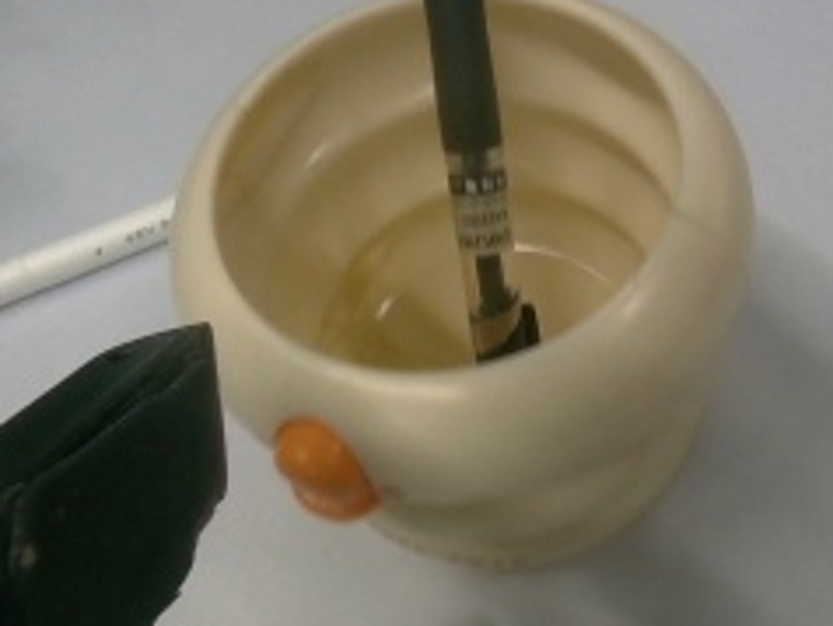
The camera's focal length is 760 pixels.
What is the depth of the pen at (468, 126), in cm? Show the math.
Physical span ≈ 1.0 cm
Opposite edges: (443, 131), (498, 122)
Apparent span = √((498 − 443)² + (131 − 122)²) = 56 px
Distance = focal length × physical span / apparent span = 760 × 1.0 / 56 = 13.6 cm
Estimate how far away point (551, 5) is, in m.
0.14
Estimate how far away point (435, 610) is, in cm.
18.6
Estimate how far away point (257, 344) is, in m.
0.11
